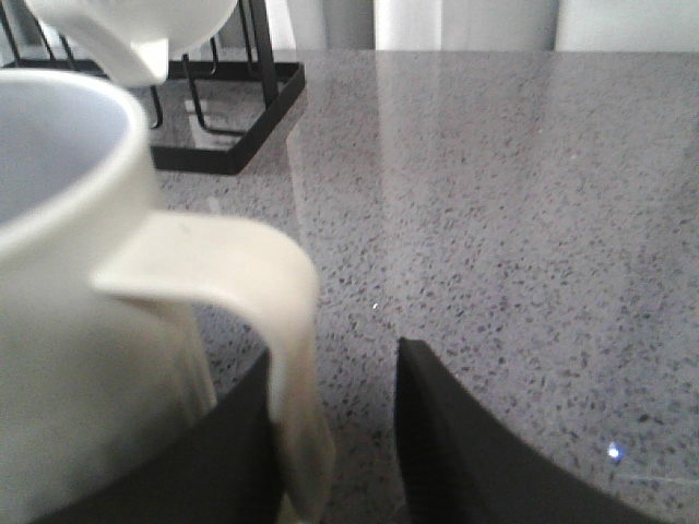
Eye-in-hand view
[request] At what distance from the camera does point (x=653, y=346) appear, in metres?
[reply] Roughly 0.170 metres from the viewpoint.
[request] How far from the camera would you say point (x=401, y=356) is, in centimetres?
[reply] It's about 11.4 centimetres away.
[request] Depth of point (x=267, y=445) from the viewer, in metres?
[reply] Maybe 0.091 metres.
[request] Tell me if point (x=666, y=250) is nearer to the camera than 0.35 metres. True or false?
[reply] true
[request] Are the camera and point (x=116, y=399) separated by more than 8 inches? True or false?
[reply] false
